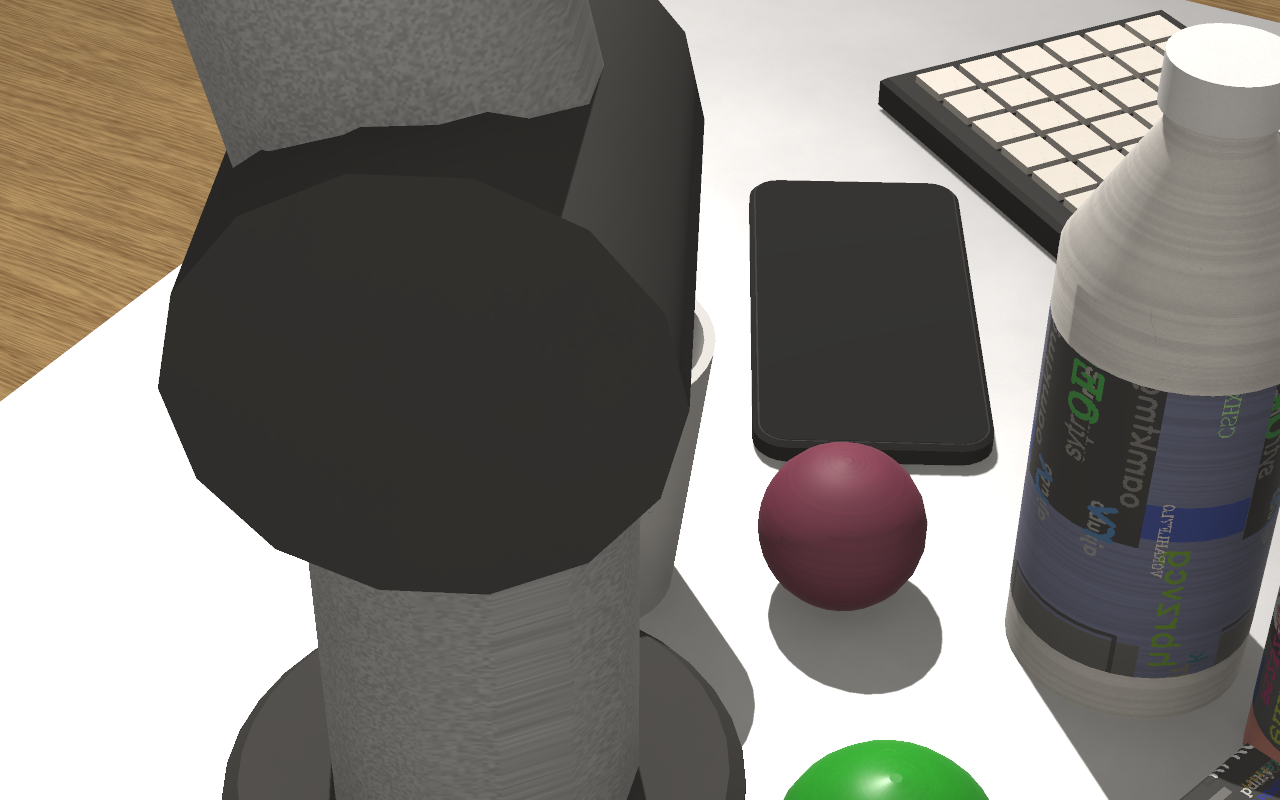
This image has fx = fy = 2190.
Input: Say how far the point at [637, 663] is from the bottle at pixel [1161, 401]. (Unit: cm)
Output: Roughly 13.8 cm
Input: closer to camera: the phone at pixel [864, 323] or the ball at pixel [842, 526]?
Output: The ball
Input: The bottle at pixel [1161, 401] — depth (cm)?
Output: Roughly 51.2 cm
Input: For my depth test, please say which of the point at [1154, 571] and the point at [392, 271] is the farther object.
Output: The point at [1154, 571]
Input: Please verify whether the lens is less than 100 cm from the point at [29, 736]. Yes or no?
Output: Yes
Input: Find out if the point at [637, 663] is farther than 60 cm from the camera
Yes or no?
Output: No
